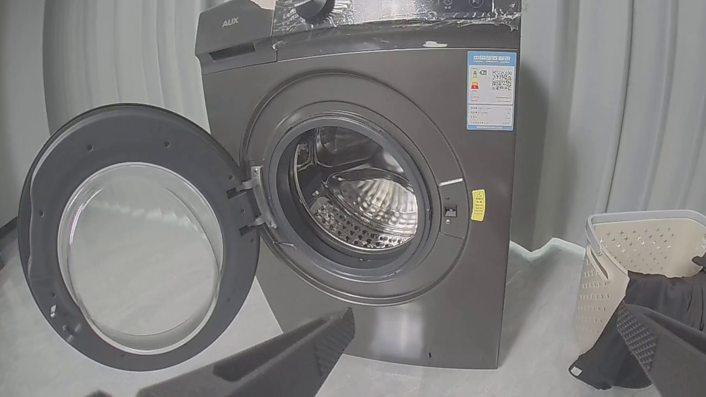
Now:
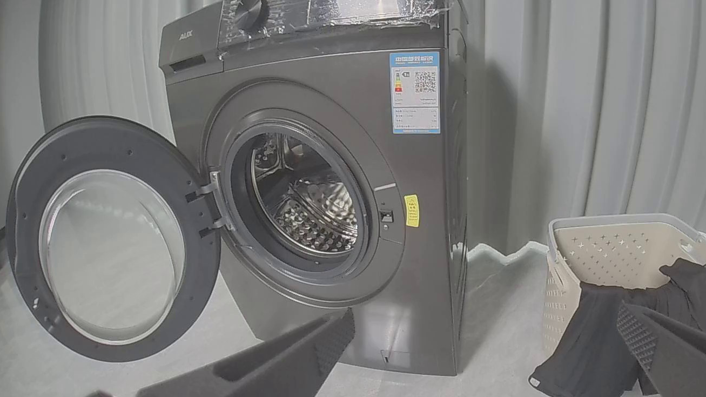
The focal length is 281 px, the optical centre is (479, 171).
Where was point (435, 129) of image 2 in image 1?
[508, 126]
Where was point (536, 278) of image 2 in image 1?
[563, 273]
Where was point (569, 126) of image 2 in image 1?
[595, 126]
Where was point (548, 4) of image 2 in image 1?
[577, 8]
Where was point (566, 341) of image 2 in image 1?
[612, 328]
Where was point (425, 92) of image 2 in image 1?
[501, 90]
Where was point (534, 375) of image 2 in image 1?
[576, 364]
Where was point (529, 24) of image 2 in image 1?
[560, 26]
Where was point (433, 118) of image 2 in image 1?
[507, 115]
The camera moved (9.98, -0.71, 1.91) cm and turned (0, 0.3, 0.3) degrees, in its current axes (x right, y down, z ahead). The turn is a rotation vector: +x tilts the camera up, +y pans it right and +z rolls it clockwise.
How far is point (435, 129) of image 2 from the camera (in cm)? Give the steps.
In image 1: (508, 126)
Lens distortion: small
Without the rotation = (508, 126) rotated by (0, -0.3, -0.3) degrees = (506, 126)
Shift in x = 506 - 435 = 71 px
Pixels from centre = 506 - 479 = 27 px
Depth = (focal length · move right - pixels from centre · move ahead) / shift = (281 · 9.98 - 27 · 1.91) / 71 = (2804.38 - 51.57) / 71 = 2752.81 / 71 = 38.8 cm
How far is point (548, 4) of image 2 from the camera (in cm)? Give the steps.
In image 1: (577, 8)
Lens distortion: too large to triangulate
Depth ≈ 83.7 cm
